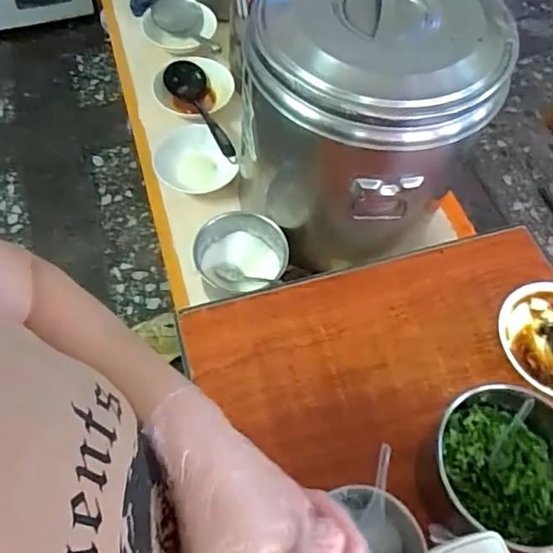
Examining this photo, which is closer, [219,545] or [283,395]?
[219,545]

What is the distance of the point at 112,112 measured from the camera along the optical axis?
1.978 meters

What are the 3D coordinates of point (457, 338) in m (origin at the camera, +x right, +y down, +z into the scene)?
(0.270, 0.092, 0.853)

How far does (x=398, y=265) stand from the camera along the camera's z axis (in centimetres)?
90.6

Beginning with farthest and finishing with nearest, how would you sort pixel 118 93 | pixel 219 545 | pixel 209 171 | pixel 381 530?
pixel 118 93 → pixel 209 171 → pixel 381 530 → pixel 219 545

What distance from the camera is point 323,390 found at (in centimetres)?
81.1

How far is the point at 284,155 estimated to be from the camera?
3.321 feet

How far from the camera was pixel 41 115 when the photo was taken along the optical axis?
1986 millimetres

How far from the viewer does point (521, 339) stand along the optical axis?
0.803 meters

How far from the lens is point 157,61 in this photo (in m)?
1.222

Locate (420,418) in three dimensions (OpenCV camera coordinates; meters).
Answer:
(0.204, 0.202, 0.819)

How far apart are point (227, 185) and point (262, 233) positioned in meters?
0.140

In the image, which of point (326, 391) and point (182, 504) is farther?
point (326, 391)

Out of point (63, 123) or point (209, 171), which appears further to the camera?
point (63, 123)

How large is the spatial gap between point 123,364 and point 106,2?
132.5 cm

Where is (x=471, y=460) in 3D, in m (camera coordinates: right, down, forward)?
(0.240, 0.226, 0.718)

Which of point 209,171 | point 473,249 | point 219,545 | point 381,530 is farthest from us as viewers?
point 209,171

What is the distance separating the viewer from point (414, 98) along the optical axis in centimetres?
68.4

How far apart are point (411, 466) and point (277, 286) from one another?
0.312m

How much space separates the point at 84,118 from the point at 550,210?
5.396 feet

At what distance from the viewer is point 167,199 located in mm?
1085

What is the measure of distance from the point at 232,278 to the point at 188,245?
14.5cm

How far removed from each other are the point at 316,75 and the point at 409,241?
431mm
